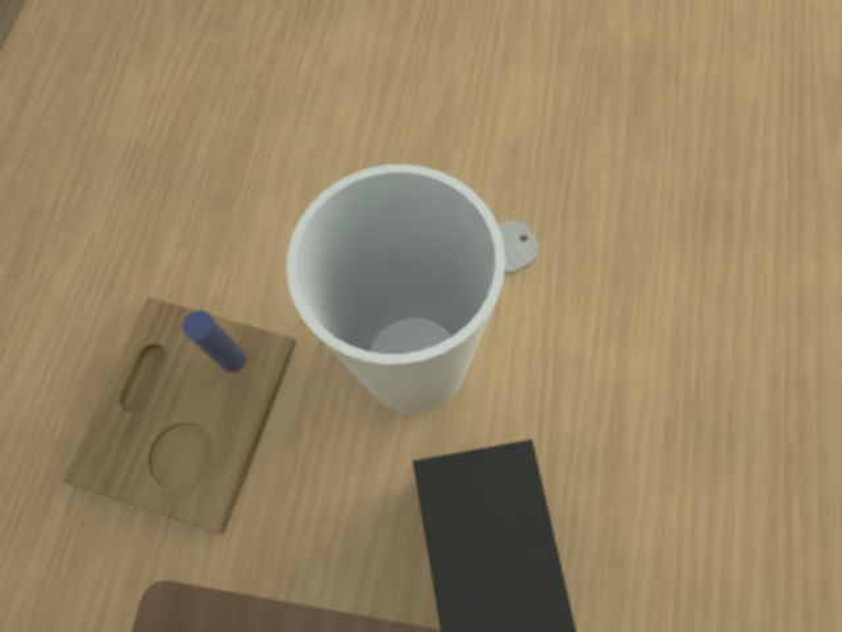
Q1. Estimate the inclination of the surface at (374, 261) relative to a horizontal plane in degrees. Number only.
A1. 85

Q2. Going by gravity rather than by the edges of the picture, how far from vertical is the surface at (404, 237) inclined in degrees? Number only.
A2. 5

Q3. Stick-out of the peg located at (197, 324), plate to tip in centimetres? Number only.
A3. 5

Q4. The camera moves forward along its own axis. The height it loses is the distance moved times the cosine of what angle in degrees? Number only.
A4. 20

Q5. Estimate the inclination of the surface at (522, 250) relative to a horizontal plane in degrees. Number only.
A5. 0

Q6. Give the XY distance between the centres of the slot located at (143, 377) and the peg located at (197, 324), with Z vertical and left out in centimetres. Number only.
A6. 4

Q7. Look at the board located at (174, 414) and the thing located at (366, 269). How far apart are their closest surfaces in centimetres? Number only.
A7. 3

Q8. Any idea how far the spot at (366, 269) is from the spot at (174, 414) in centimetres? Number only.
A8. 11

